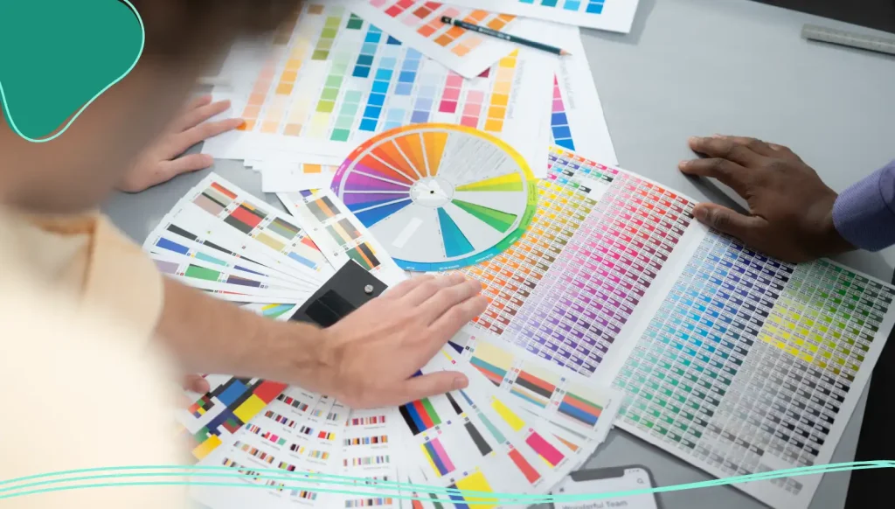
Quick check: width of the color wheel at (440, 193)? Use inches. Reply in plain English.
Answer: The real-world width of the color wheel at (440, 193) is close to 8.8 in.
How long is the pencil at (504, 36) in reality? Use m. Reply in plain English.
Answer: Lengthwise, the pencil at (504, 36) comes in at around 0.165 m.
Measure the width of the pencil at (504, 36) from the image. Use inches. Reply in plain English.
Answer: Width-wise, the pencil at (504, 36) comes in at 0.3 in.
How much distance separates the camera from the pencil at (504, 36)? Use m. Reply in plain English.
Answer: From where the picture was taken, the pencil at (504, 36) is about 1.213 m away.
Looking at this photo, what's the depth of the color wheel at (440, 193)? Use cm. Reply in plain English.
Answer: The estimated depth of the color wheel at (440, 193) from the camera is 106.7 cm.
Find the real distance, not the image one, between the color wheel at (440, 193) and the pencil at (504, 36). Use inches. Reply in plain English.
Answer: Going straight from the color wheel at (440, 193) to the pencil at (504, 36) covers 10.4 in.
